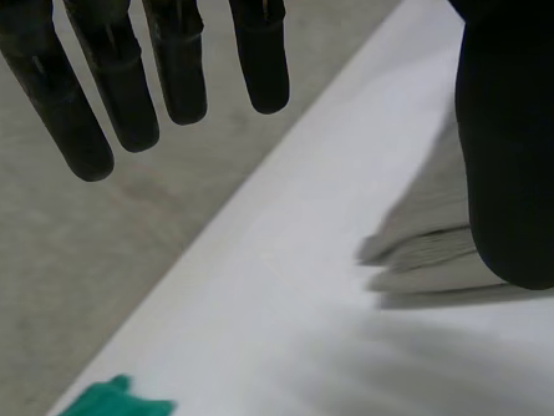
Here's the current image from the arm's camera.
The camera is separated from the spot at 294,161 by 630mm.
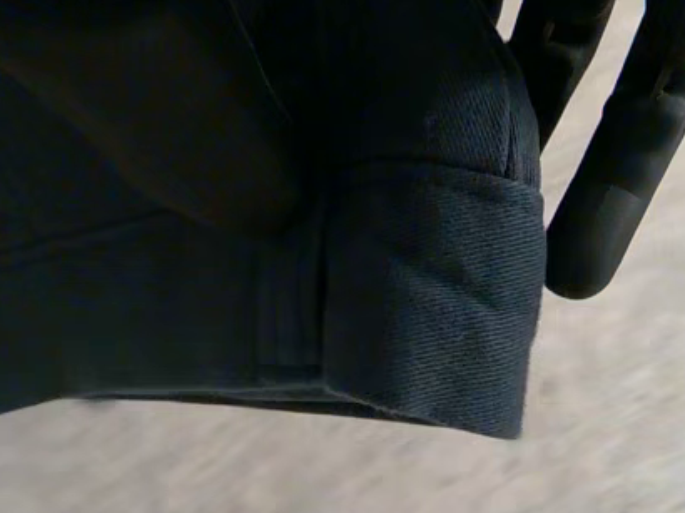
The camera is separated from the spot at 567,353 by 593mm.
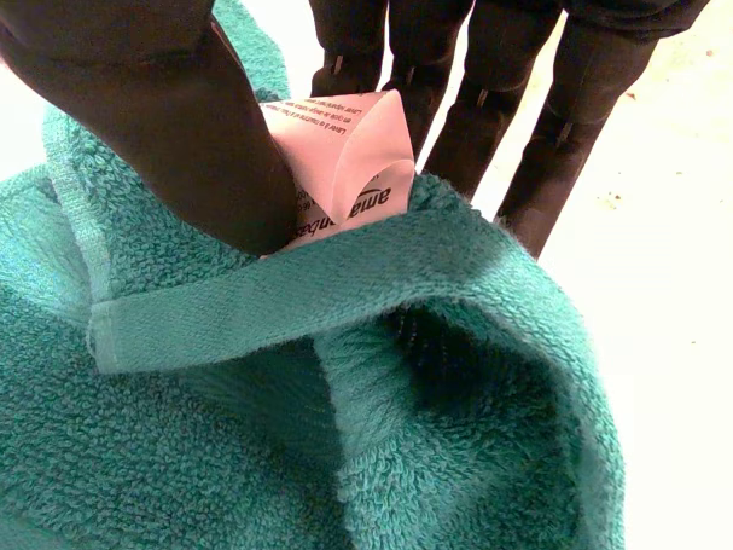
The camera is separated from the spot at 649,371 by 464mm.
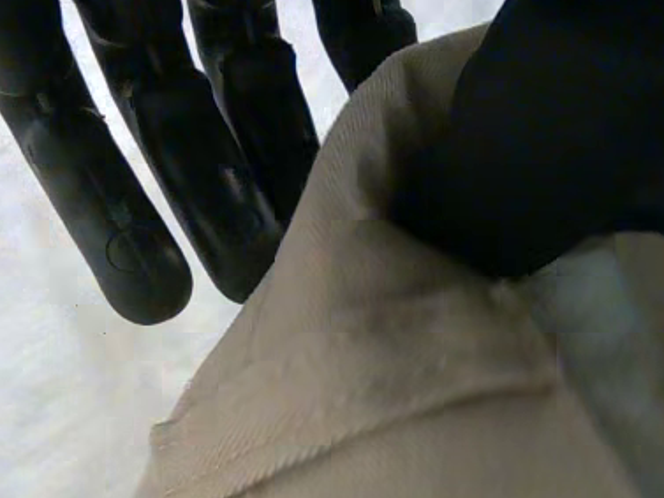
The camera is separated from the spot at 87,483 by 556mm.
